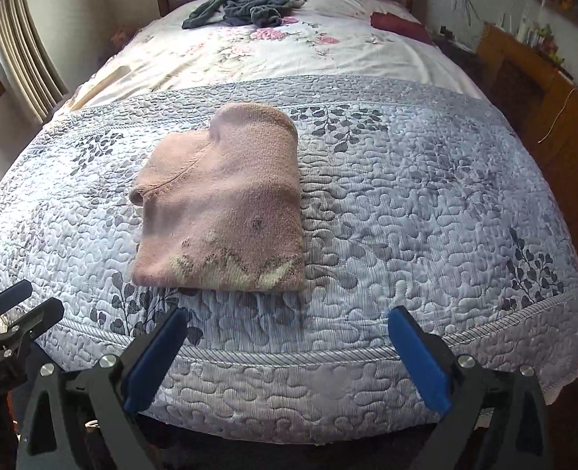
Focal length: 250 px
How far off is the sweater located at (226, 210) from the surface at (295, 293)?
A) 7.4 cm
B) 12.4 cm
B

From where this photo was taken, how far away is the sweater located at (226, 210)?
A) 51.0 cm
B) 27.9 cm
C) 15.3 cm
B

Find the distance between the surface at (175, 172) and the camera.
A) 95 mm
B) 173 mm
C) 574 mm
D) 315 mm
D

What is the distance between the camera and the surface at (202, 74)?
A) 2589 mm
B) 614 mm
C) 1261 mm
B

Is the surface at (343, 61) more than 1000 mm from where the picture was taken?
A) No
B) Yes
A

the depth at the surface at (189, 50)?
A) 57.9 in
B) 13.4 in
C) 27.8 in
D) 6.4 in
C

